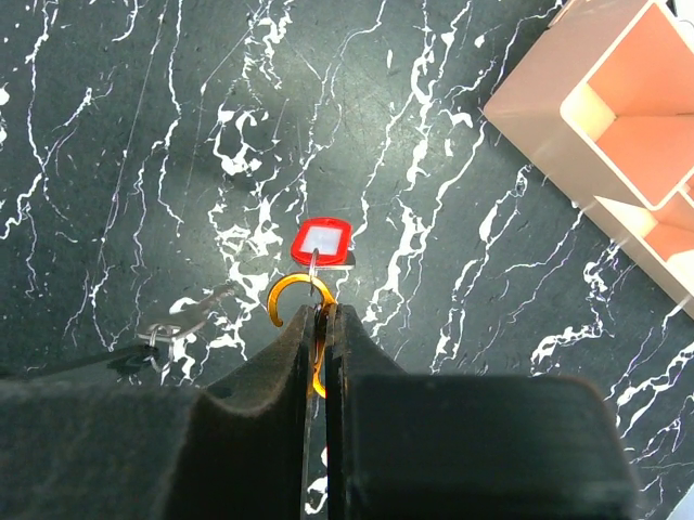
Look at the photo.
(1) how far apart the spot at (479, 168) and the spot at (58, 24)
I need it in cm. Format: JSON
Solution: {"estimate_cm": 27.0}
(2) Between the spot at (398, 160) and the spot at (599, 320), which is at greater depth? Format: JSON
Solution: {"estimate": "spot at (599, 320)"}
(3) Tell me the distance from the camera to the spot at (479, 168). I need it in cm. Format: JSON
Solution: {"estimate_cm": 29.7}
(4) the depth at the spot at (255, 106), in cm? Format: JSON
Solution: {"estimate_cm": 26.4}
(5) From the camera's point of view, is the spot at (439, 22) more than 40cm away? Format: JSON
Solution: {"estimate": false}
(6) How far would I have to move to get from the spot at (646, 335) to the spot at (599, 320) in a straight line, in cm? Format: JSON
Solution: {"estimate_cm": 5.3}
